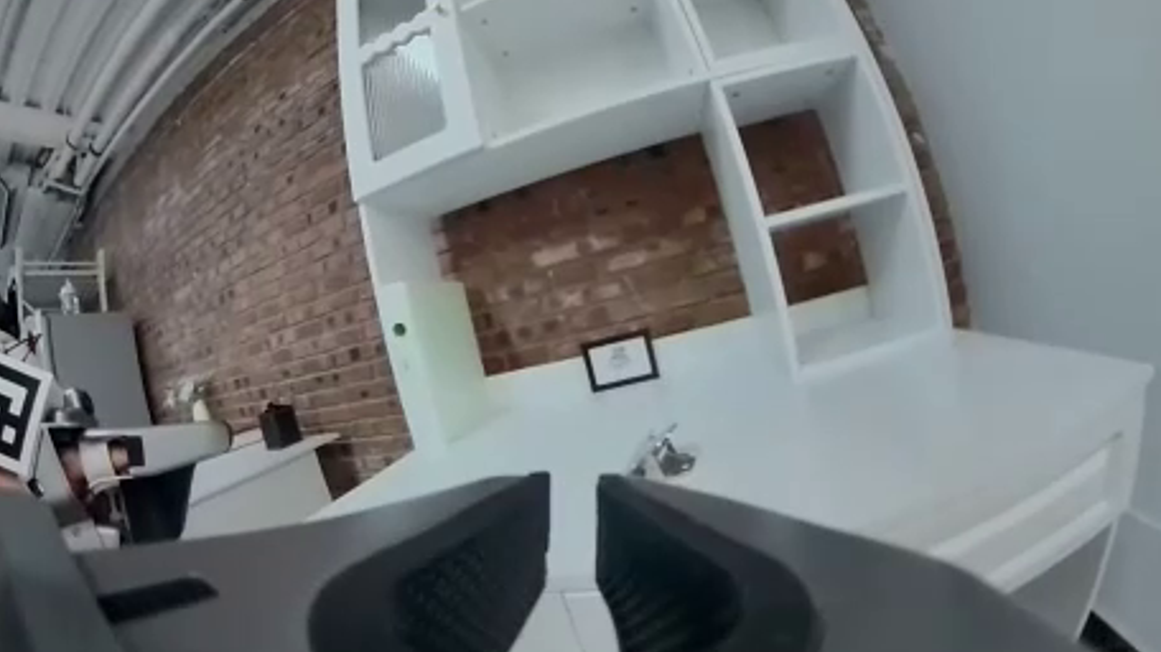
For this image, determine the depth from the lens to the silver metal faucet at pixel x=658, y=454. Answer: 422 millimeters
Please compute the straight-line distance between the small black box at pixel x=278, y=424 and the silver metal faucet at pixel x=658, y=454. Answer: 1170 millimeters
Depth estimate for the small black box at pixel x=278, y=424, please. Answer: 973 millimeters
